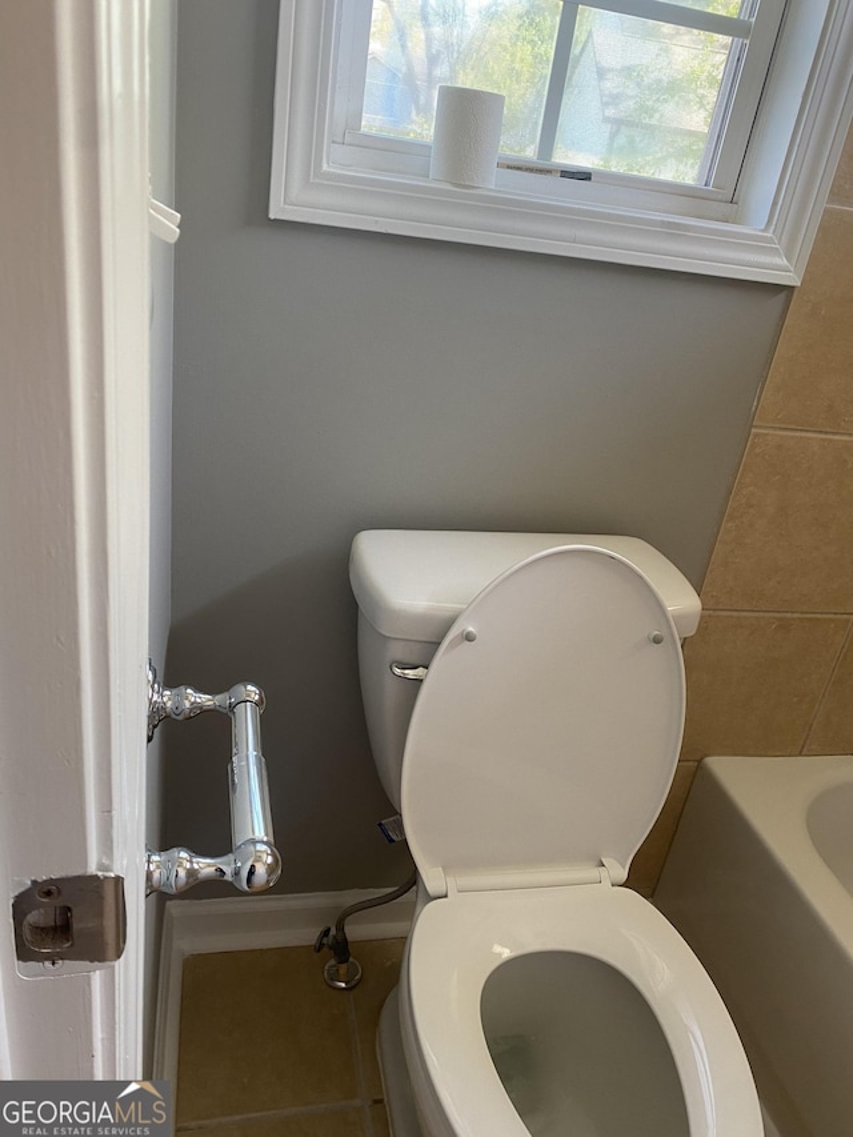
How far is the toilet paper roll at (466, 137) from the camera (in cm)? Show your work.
Endpoints: (472, 89), (461, 187)
Physical size ≈ 12.8 cm
Size in the image = √((472 - 461)² + (187 - 89)²) = 99 px
Focal length ≈ 790 px
Depth = focal length · physical size / size in the image = 790 · 12.8 / 99 = 102.1 cm
